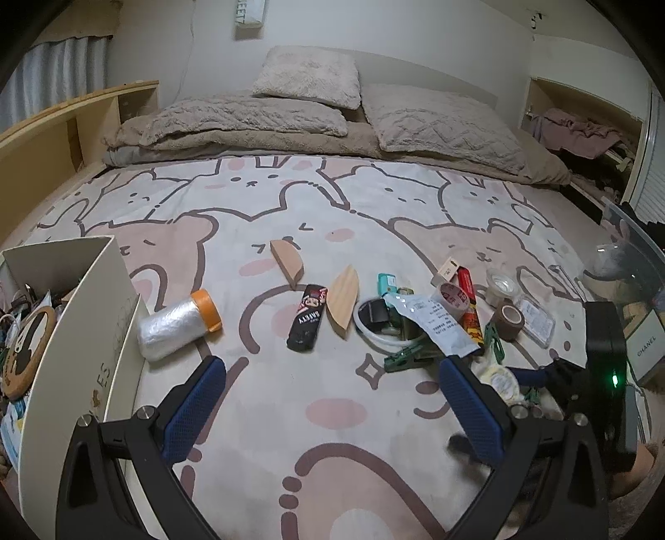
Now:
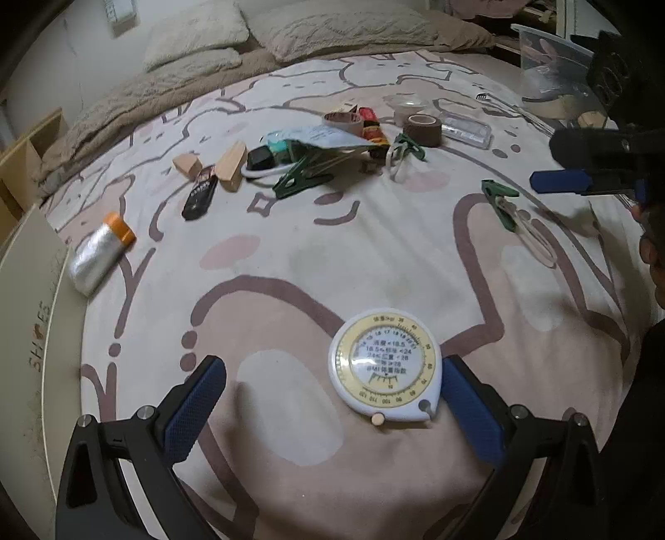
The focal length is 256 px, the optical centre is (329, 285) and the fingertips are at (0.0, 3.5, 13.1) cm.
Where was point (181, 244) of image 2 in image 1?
[283, 377]
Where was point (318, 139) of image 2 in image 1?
[440, 334]
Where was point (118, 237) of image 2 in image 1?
[205, 324]
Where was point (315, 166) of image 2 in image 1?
[424, 352]
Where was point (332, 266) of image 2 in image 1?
[420, 457]
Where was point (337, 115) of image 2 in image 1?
[448, 288]
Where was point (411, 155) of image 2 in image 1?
[493, 353]
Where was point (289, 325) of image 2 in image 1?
[382, 496]
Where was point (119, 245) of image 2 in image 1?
[203, 332]
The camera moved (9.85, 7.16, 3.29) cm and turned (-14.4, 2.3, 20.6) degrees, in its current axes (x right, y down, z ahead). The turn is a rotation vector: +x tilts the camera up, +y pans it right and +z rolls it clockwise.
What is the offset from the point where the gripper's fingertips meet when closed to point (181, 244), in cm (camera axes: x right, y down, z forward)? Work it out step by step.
Match in image 1: (283, 377)
Lens distortion: too large to triangulate
Depth by eye ≈ 19.0 cm
Right of the camera ≈ -12.6 cm
Down from the camera ≈ -3.4 cm
From the fingertips = (right, down, depth) − fingertips = (-12.6, -3.4, 19.0) − (0.0, 3.5, 13.1) = (-12.6, -6.9, 5.9) cm
Between the fingers? no
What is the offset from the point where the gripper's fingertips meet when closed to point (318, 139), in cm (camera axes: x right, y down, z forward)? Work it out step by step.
Match in image 1: (440, 334)
Lens distortion: too large to triangulate
Depth by eye ≈ 17.8 cm
Right of the camera ≈ -0.9 cm
Down from the camera ≈ -11.5 cm
From the fingertips = (right, down, depth) − fingertips = (-0.9, -11.5, 17.8) − (0.0, 3.5, 13.1) = (-0.9, -15.0, 4.7) cm
Between the fingers? no
